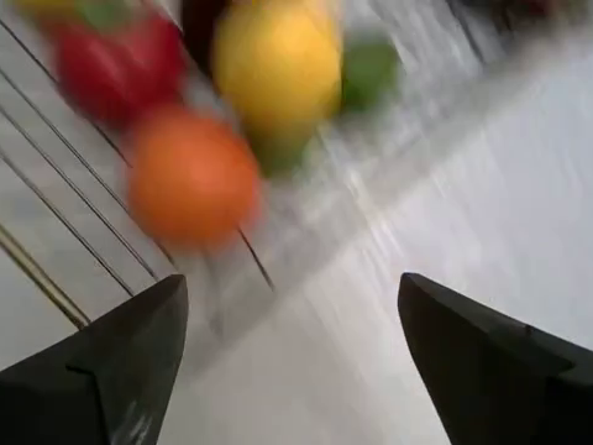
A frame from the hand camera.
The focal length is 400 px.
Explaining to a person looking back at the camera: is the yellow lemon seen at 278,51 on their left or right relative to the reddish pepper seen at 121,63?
left
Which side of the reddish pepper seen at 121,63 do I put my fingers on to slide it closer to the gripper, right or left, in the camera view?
left
